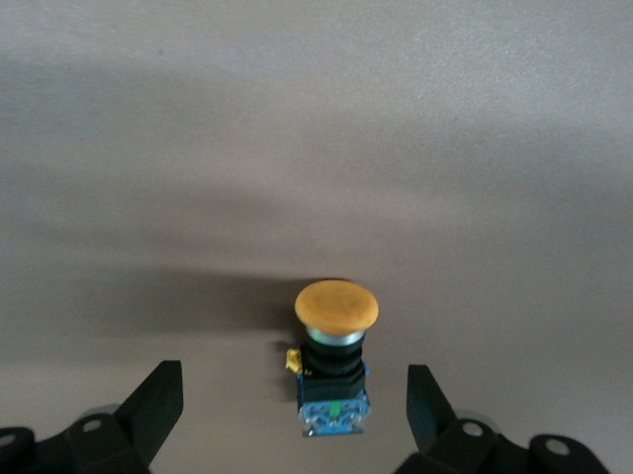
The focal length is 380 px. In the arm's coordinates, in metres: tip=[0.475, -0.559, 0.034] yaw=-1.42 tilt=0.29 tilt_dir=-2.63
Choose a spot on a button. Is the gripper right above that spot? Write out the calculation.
Button: pixel (333, 381)
Going straight down, the gripper lands at: (292, 349)
Offset right in the picture: about 0.018 m
Offset up in the picture: about -0.006 m
Picture right, in the arm's axes = (cos(yaw), sin(yaw)) = (cos(-1.42), sin(-1.42)) = (0.150, -0.989)
Picture up, in the arm's axes = (-sin(yaw), cos(yaw)) = (0.989, 0.150)
Move = offset right * picture right + offset up * picture up = 0.018 * (0.150, -0.989) + (-0.006) * (0.989, 0.150) = (-0.003, -0.019) m
New position = tip + move = (0.475, -0.559) + (-0.003, -0.019) = (0.472, -0.578) m
Distance to move = sqrt((-0.003)^2 + (-0.019)^2) = 0.019 m
Lined up (within 0.02 m)? 0.019 < 0.02, so yes
